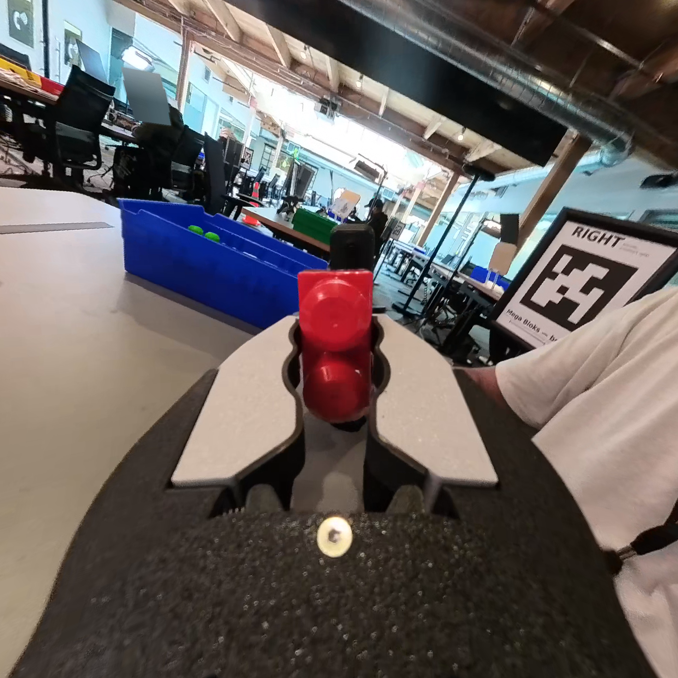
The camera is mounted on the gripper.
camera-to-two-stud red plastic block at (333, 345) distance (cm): 11.0
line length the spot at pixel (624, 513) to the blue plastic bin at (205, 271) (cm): 56.2
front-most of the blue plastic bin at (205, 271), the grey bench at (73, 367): grey bench
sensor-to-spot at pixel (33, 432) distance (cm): 19.4
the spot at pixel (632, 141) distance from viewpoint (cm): 310.1
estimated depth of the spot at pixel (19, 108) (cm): 196.5
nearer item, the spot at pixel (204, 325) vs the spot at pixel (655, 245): spot at pixel (204, 325)
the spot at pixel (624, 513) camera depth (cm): 27.9
